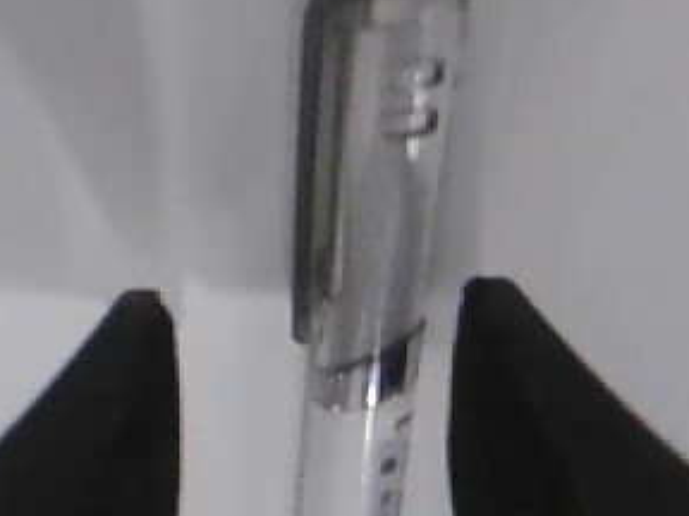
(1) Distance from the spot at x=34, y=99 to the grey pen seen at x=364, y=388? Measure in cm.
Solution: 4.7cm.
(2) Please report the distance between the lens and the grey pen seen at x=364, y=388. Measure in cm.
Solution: 12.9cm.
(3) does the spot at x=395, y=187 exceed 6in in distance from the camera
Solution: No.
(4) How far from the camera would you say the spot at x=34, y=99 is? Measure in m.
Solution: 0.124m.
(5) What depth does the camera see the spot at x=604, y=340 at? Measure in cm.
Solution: 12.9cm.
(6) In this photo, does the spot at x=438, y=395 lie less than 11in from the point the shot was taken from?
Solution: Yes.
